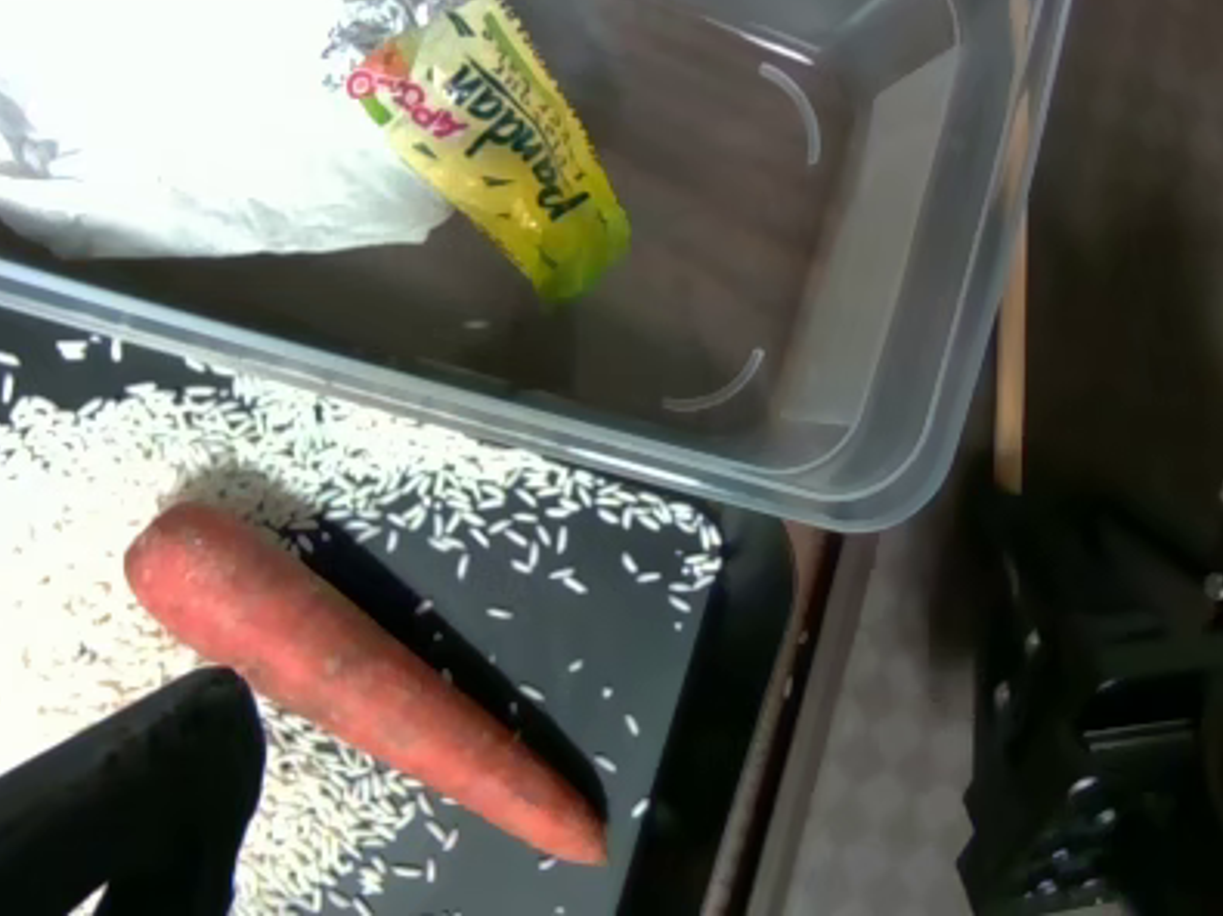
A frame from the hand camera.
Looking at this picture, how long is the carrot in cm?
About 13.4 centimeters
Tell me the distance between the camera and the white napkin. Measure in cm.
About 23.2 centimeters
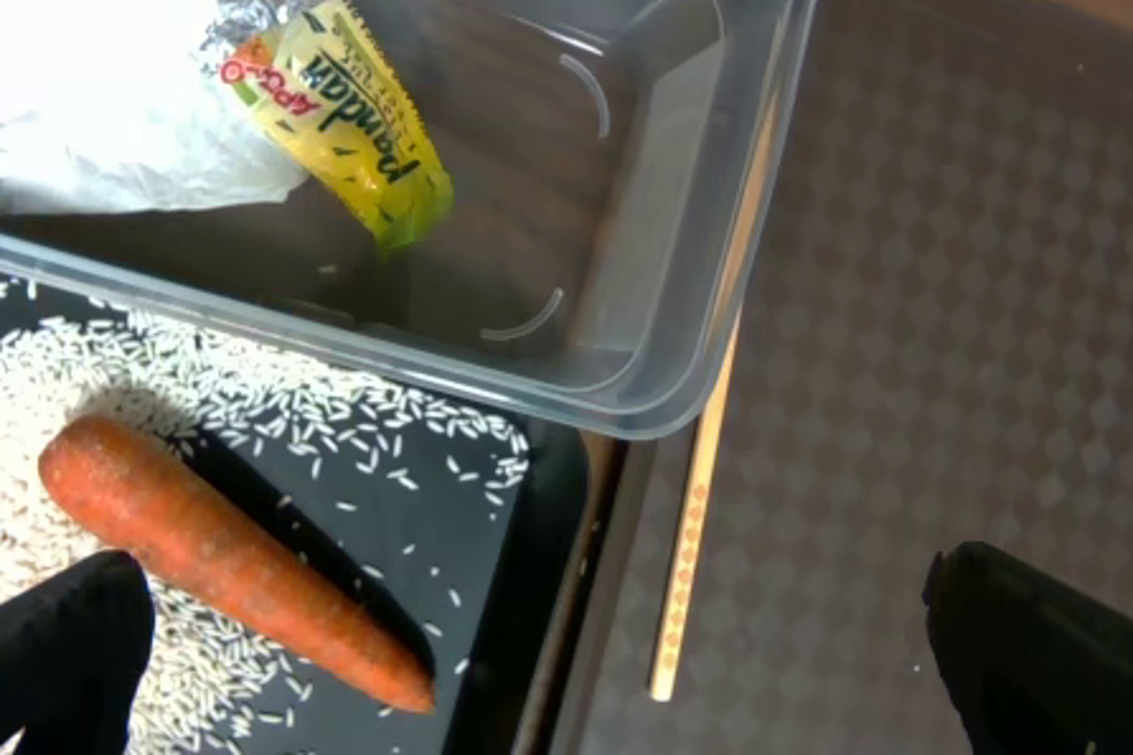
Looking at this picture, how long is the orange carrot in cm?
About 13.0 centimeters
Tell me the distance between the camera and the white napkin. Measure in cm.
About 23.2 centimeters
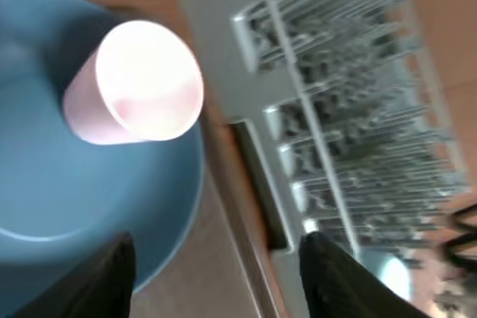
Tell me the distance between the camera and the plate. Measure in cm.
About 22.2 centimeters
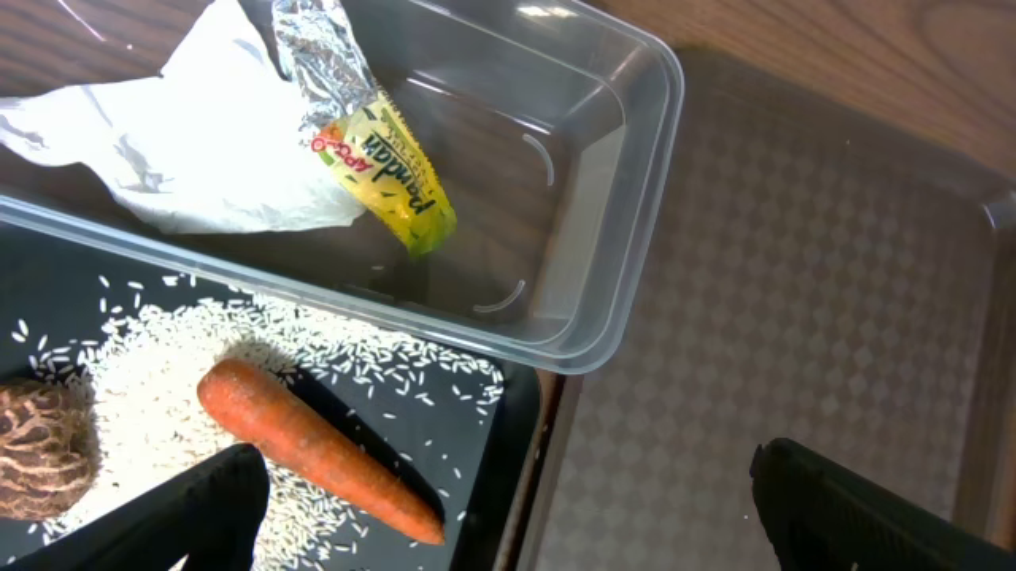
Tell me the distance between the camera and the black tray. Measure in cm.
About 22.9 centimeters
